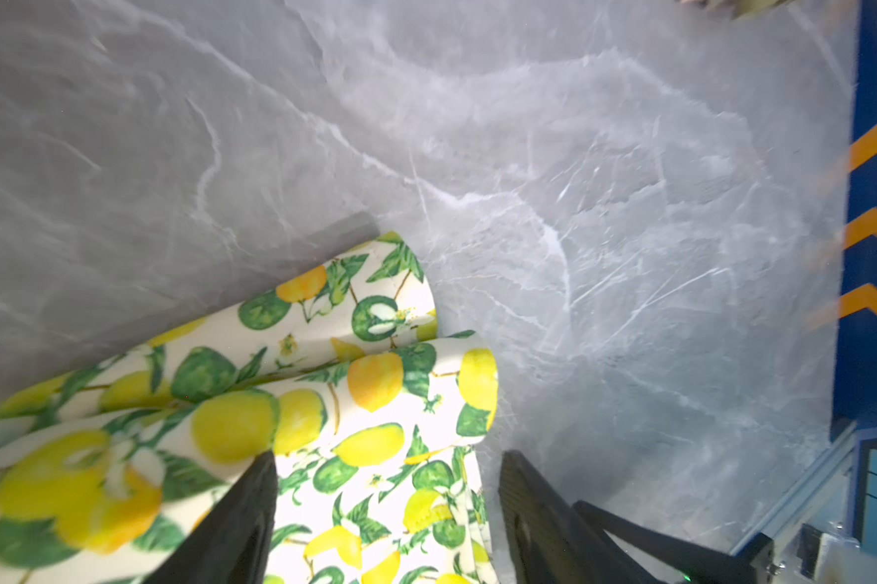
In the left-right direction, the lemon skirt is displaced from the claw by 3.2 inches to the left.
Relative to the camera, the lemon skirt sits at a depth of 3.4 inches.
